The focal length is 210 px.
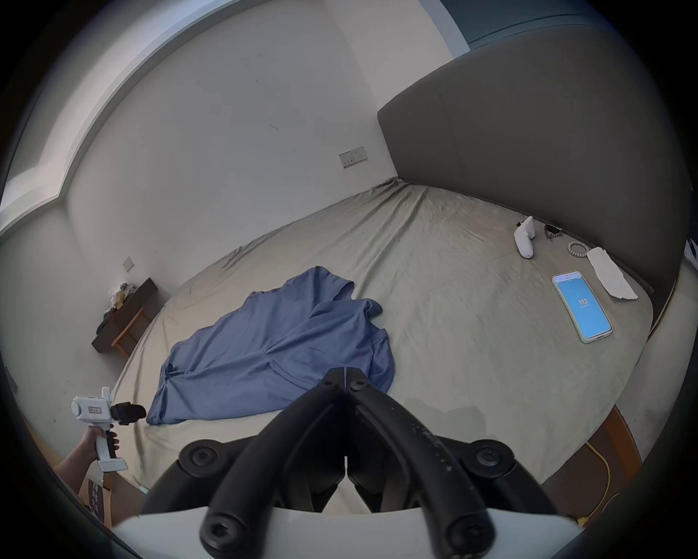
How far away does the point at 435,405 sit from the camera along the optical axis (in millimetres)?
213

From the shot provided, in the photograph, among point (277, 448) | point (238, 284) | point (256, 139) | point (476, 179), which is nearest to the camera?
point (277, 448)

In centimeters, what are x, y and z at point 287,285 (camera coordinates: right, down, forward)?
(-17.7, 1.6, 57.0)

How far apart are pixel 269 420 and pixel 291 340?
157 mm

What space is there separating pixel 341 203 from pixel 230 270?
79.0 centimetres

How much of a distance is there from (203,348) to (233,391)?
25.9 cm

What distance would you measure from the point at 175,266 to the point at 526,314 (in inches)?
81.11

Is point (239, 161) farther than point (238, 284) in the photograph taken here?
Yes

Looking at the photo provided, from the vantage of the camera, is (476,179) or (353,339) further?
(476,179)

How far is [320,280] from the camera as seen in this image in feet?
1.79

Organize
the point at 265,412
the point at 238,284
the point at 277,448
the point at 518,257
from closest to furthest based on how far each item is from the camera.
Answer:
the point at 277,448
the point at 265,412
the point at 518,257
the point at 238,284

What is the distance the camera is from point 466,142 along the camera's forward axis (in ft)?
1.66

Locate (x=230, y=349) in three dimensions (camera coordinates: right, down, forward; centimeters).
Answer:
(-30.5, 17.9, 45.5)

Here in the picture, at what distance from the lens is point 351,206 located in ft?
3.62

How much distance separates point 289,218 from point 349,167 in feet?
1.72

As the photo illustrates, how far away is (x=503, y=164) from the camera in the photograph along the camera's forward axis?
416mm

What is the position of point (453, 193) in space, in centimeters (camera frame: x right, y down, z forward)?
(43.6, -36.2, 74.5)

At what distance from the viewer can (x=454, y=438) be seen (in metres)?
0.17

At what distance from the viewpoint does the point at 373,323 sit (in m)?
0.37

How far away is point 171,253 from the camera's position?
127.5 centimetres

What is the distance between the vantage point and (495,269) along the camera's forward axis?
346 mm

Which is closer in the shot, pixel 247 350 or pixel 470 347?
pixel 470 347

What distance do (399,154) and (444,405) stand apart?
4.117 feet
